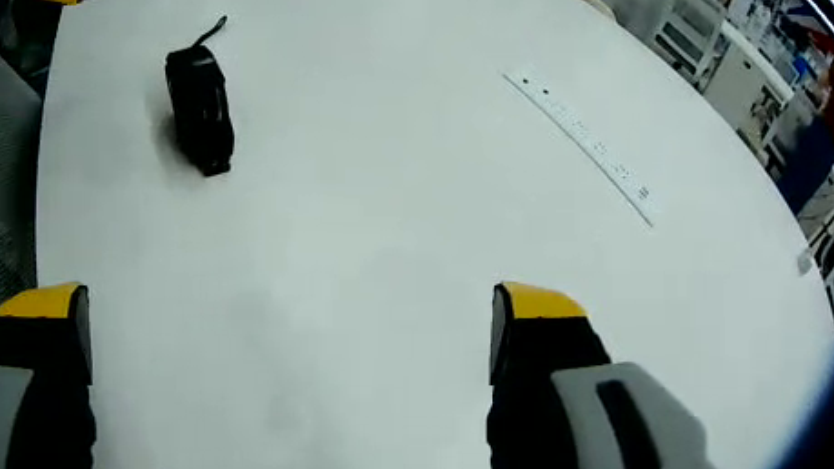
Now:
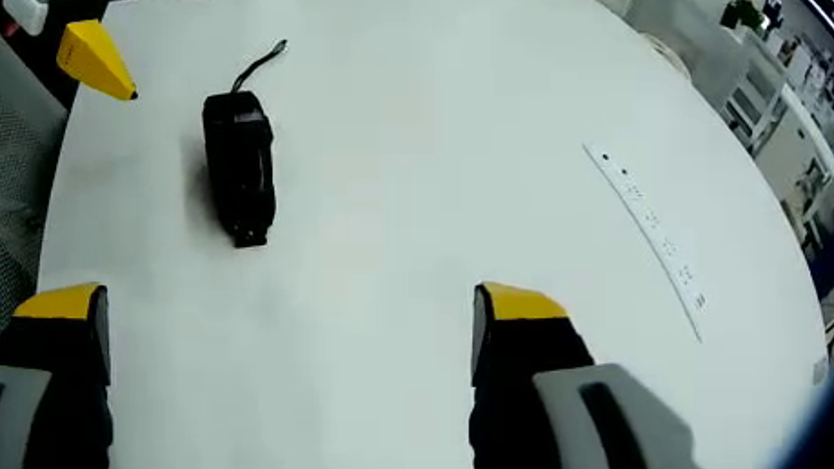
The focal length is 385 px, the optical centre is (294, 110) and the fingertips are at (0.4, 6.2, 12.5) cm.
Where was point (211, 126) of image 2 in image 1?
[173, 75]
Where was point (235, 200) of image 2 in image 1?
[197, 130]
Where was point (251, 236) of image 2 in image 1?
[216, 165]
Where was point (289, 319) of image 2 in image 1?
[260, 254]
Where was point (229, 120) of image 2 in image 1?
[188, 66]
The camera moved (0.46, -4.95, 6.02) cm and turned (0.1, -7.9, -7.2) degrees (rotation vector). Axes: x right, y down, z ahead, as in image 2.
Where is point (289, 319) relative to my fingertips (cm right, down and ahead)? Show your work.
Match in image 1: (260, 254)
Lens distortion: too large to triangulate
Estimated depth ≈ 23.3 cm
Right of the camera ≈ -0.3 cm
Down from the camera ≈ 14.1 cm
Offset = (right, down, depth) − fingertips = (-0.3, 14.1, 23.3) − (0.4, 6.2, 12.5) = (-0.7, 7.9, 10.8) cm
Is that point where the fingertips would close? no
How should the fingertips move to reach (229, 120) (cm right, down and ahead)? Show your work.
Match in image 1: (188, 66)
Lens distortion: small
With the camera's turn undone = (188, 66) rotated by (-0.1, 7.9, 7.2) degrees = (249, 59)
Parallax in y = 59 − 120 = -61 px
Pixels from centre = 59 − 110 = -51 px
Depth = (focal length × move down − pixels from centre × move ahead) ÷ parallax = (385 × (-4.95) − (-51) × 6.02) ÷ (-61) = (-1905.75 − (-307.02)) ÷ (-61) = -1598.73 ÷ (-61) = 26.2 cm
Right of the camera = (x − centre x) × depth ÷ focal length = (229 − 294) × 26.2 ÷ 385 = -4.4 cm
Down from the camera = (y − centre y) × depth ÷ focal length = (120 − 110) × 26.2 ÷ 385 = 0.7 cm
Offset = (right, down, depth) − fingertips = (-4.4, 0.7, 26.2) − (0.4, 6.2, 12.5) = (-4.8, -5.5, 13.7) cm
Is that point where the fingertips would close? no
